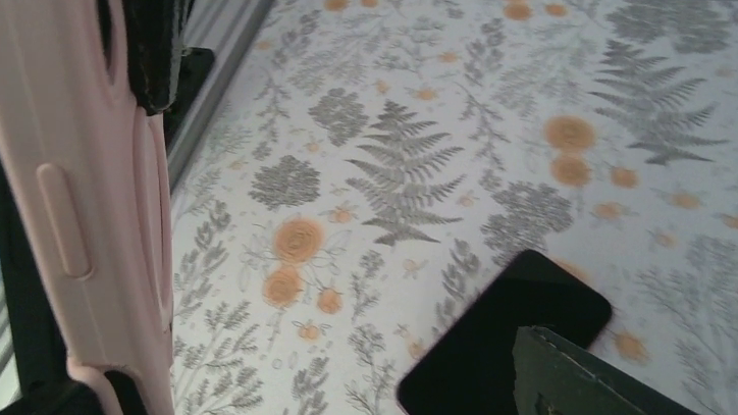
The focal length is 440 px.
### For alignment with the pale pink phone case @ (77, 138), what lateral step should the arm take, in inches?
Probably 1.3 in to the left.

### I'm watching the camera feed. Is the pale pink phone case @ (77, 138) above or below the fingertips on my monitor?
The pale pink phone case @ (77, 138) appears above the fingertips in the picture.

